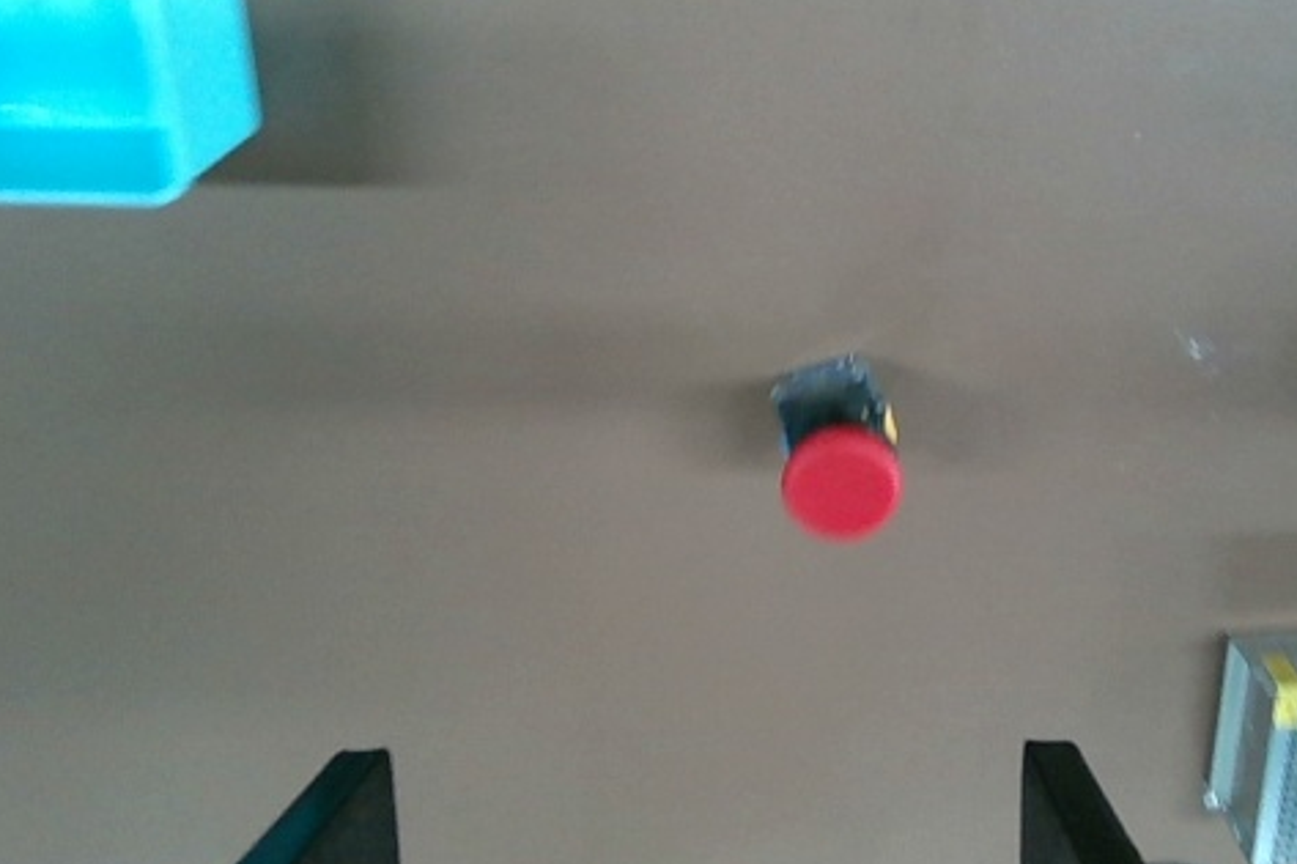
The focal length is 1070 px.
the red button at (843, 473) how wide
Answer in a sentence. From the image, the width of the red button at (843, 473) is estimated at 3.7 cm.
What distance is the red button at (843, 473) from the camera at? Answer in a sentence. In camera coordinates, the red button at (843, 473) has a depth of 33.7 cm.
